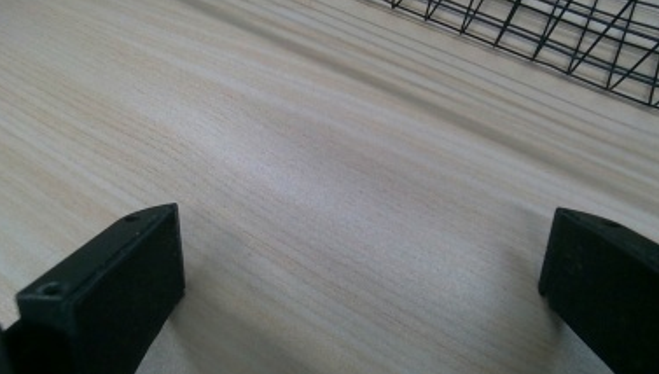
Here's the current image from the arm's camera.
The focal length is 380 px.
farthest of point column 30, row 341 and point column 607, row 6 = point column 607, row 6
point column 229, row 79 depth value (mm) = 129
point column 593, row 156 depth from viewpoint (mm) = 120
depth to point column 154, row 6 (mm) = 146
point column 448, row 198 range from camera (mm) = 110
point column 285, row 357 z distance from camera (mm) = 90
